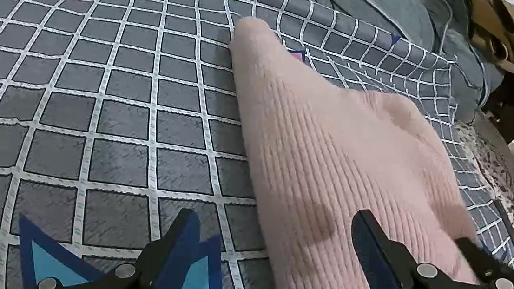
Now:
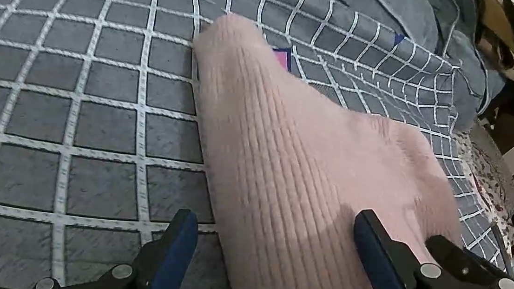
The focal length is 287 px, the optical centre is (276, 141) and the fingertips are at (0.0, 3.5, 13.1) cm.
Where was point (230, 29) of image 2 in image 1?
[256, 35]
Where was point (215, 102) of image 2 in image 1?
[248, 92]
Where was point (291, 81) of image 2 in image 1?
[306, 76]
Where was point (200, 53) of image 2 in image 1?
[235, 53]
